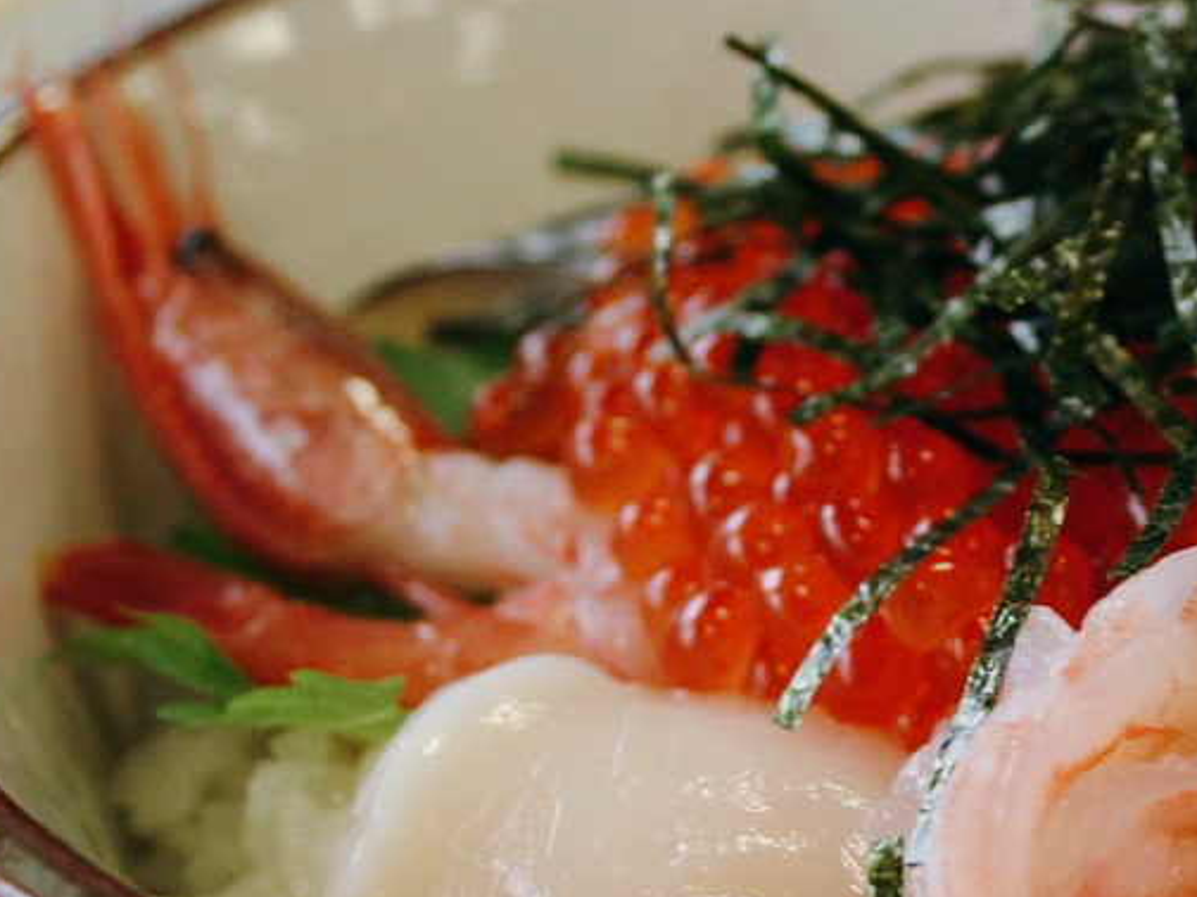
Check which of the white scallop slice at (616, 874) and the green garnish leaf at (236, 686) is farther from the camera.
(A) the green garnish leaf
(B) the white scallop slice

(A)

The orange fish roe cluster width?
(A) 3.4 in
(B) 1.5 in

(B)

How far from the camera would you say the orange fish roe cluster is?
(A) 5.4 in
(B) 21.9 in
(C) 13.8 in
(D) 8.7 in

(D)

